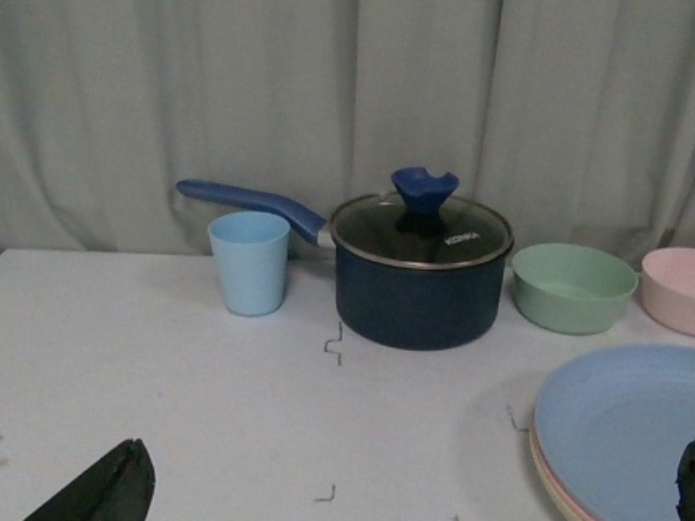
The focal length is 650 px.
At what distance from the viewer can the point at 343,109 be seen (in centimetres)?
63.8

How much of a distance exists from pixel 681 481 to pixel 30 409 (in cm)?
50.8

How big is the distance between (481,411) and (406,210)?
20.6cm

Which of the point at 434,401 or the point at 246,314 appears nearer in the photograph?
the point at 434,401

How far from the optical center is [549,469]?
406mm

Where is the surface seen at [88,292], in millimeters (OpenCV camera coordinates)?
(-266, 34, 661)

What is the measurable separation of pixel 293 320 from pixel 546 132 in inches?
11.96

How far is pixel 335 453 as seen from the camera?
457mm

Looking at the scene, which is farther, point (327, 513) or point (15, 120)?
point (15, 120)

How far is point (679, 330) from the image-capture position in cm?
62.3

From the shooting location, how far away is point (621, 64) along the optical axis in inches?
24.11

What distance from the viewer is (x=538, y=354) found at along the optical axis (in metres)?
0.583

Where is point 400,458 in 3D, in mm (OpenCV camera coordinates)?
(38, 142, 454)

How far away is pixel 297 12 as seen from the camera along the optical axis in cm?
59.1

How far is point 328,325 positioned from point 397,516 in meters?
0.238

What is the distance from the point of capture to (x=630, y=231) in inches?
27.78

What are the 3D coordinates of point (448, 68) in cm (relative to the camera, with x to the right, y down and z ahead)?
(9.4, -17.6, 61.2)

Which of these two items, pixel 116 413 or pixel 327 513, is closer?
pixel 327 513

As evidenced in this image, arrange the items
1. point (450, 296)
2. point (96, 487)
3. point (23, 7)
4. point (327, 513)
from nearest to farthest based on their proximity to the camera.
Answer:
1. point (96, 487)
2. point (327, 513)
3. point (450, 296)
4. point (23, 7)

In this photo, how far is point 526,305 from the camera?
2.054ft

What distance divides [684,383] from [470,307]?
18.2 centimetres

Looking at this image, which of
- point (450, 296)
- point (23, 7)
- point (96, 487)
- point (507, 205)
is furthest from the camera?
point (507, 205)

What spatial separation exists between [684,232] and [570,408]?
320 mm
